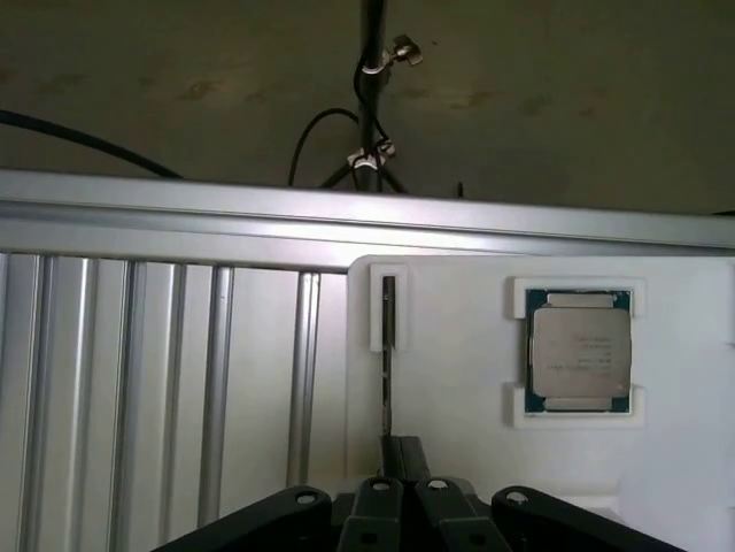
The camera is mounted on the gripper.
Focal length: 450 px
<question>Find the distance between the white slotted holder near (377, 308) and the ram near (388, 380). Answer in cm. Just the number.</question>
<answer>3.1</answer>
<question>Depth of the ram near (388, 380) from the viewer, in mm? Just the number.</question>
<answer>186</answer>
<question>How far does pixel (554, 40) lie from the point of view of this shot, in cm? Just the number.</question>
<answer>111.7</answer>
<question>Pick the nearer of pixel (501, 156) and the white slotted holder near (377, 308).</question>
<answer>white slotted holder near (377, 308)</answer>
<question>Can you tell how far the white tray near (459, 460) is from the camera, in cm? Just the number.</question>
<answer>20.1</answer>
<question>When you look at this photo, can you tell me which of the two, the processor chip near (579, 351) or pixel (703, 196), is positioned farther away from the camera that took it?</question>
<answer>pixel (703, 196)</answer>
